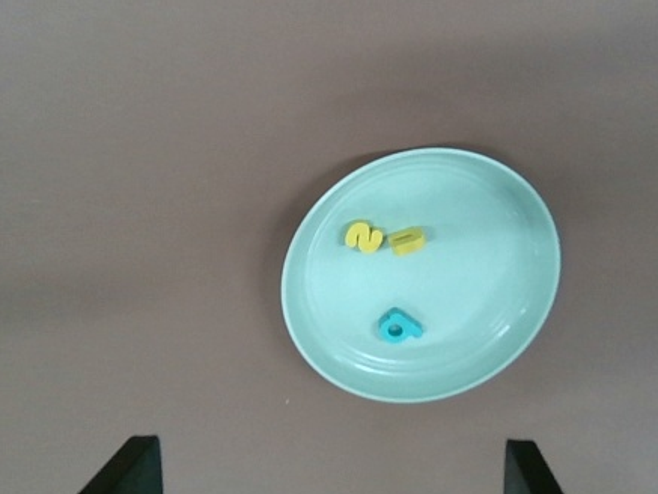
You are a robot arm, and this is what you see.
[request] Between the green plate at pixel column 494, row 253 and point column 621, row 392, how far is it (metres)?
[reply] About 0.196 m.
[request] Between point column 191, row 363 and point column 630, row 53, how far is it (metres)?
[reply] About 0.381 m.
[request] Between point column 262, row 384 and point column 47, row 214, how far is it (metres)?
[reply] About 0.196 m.
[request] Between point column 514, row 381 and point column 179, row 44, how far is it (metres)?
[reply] About 0.360 m.
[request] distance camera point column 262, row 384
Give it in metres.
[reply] About 0.460 m.
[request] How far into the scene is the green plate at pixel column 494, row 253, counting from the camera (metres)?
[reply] About 0.420 m.
